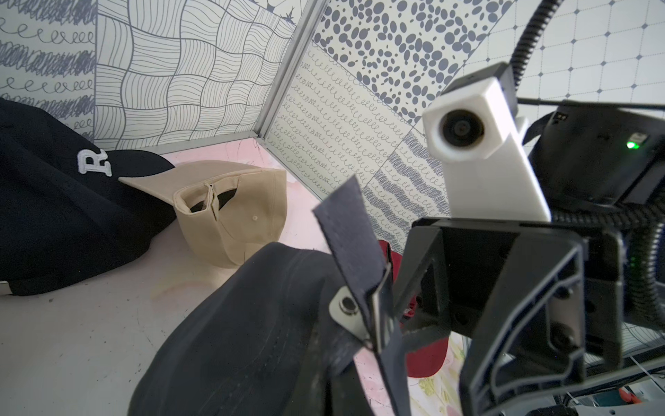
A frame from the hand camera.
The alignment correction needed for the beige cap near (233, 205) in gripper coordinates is 15.4 centimeters to the left and 8.9 centimeters down.
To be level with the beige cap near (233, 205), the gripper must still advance 27.7 centimeters.
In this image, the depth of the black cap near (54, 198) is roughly 21.6 centimeters.
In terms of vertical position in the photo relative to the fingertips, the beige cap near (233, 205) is further up.
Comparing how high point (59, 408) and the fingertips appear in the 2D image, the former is lower.
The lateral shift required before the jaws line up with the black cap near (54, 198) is 25.3 centimeters to the left.
